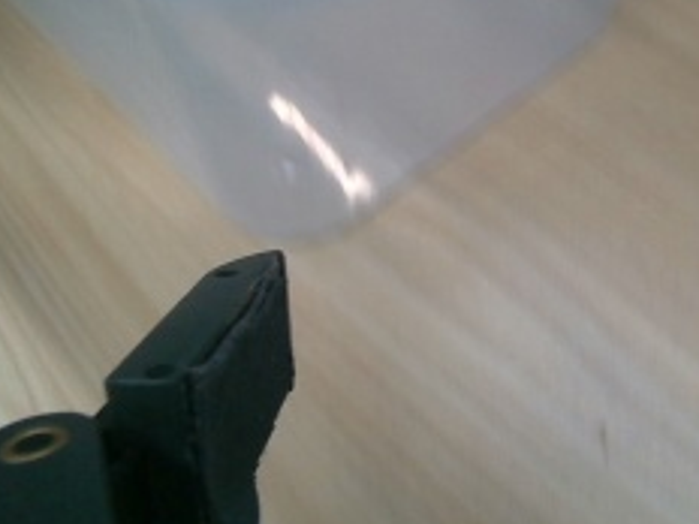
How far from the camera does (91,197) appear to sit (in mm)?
209

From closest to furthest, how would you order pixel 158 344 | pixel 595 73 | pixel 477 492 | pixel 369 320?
pixel 158 344 < pixel 477 492 < pixel 369 320 < pixel 595 73

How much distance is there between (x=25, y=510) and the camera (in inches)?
2.37

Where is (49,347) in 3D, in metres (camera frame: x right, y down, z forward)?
(-0.077, 0.022, 0.186)

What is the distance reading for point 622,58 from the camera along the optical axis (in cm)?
23.4

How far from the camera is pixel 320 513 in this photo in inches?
6.37

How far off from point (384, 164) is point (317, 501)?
0.104m

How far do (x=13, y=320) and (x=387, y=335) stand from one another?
9.9cm

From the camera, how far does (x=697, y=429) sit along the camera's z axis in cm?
16.6

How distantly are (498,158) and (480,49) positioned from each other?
0.051 m

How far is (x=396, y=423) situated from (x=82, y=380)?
0.081 meters

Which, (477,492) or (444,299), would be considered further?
(444,299)

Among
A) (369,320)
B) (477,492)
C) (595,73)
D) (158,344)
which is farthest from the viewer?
(595,73)

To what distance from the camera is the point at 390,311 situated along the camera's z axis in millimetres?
187

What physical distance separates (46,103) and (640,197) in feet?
0.643

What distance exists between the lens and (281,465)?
0.550ft

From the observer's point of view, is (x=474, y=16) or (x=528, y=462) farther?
(x=474, y=16)

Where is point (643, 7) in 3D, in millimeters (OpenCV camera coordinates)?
(119, -104, 249)

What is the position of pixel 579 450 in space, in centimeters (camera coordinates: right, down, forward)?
(6.0, 4.9, 16.5)

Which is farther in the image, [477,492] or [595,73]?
[595,73]

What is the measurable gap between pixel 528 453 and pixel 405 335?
0.045 metres

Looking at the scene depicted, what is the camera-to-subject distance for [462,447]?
167 mm

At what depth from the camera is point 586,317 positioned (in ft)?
0.601
